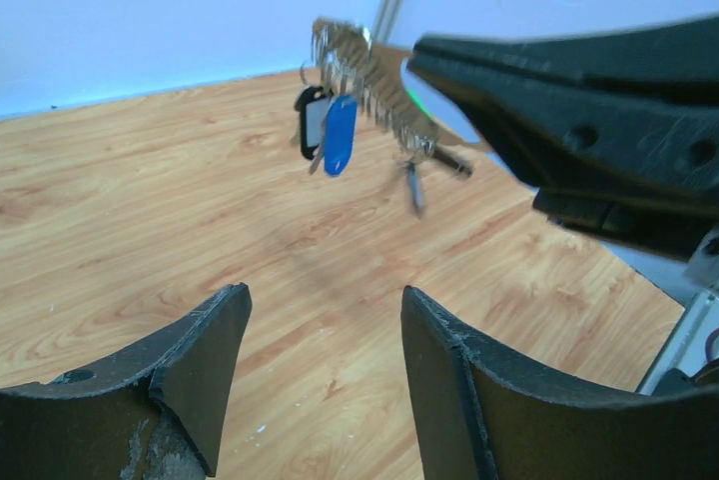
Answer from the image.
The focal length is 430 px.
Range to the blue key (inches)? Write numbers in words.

eight inches

